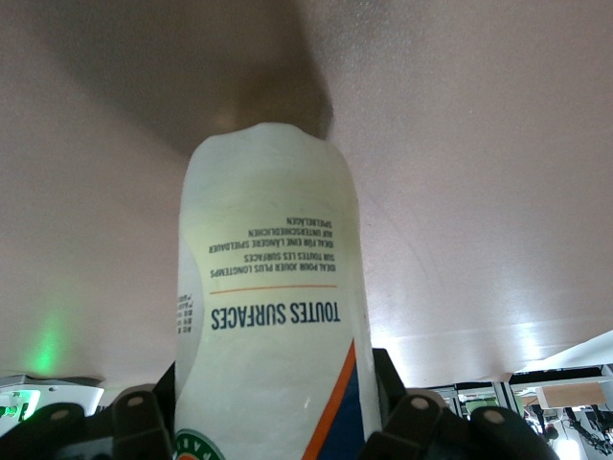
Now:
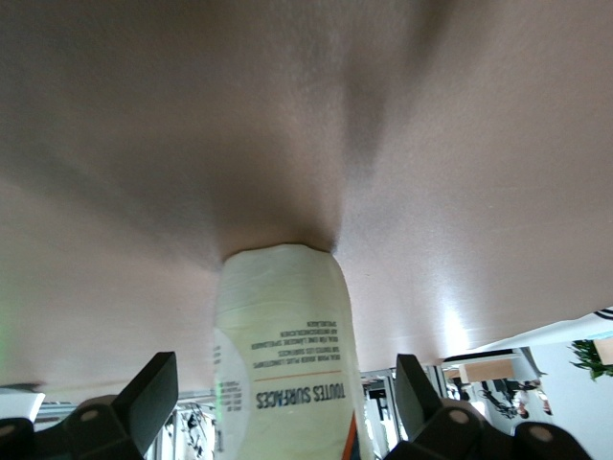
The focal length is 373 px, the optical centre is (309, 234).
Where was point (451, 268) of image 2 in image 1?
[469, 217]
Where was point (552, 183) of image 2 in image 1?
[545, 69]
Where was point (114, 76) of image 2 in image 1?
out of view
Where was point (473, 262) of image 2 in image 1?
[492, 206]
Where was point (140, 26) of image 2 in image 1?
out of view
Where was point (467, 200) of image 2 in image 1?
[449, 101]
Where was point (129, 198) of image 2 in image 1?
[99, 108]
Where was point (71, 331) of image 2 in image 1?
[103, 301]
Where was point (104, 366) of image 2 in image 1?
[149, 357]
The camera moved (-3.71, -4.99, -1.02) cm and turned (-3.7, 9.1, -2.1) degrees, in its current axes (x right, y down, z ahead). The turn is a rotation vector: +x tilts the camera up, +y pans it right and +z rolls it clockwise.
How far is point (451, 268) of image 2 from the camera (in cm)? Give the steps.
Match in image 1: (469, 217)
Lens distortion: small
Without the rotation = (469, 217) rotated by (3.7, -9.1, 2.1) degrees = (404, 199)
Disparity in y = 199 - 268 = -69 px
Pixels from centre = 199 - 234 = -35 px
Depth = (focal length · move down - pixels from centre · move ahead) / disparity = (373 · (-4.99) - (-35) · (-1.02)) / (-69) = (-1861.27 - 35.7) / (-69) = -1896.97 / (-69) = 27.5 cm
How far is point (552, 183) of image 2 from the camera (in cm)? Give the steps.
Match in image 1: (545, 69)
Lens distortion: small
Without the rotation = (545, 69) rotated by (3.7, -9.1, 2.1) degrees = (480, 62)
Disparity in y = 62 - 183 = -121 px
Pixels from centre = 62 - 234 = -172 px
Depth = (focal length · move down - pixels from centre · move ahead) / disparity = (373 · (-4.99) - (-172) · (-1.02)) / (-121) = (-1861.27 - 175.44) / (-121) = -2036.71 / (-121) = 16.8 cm
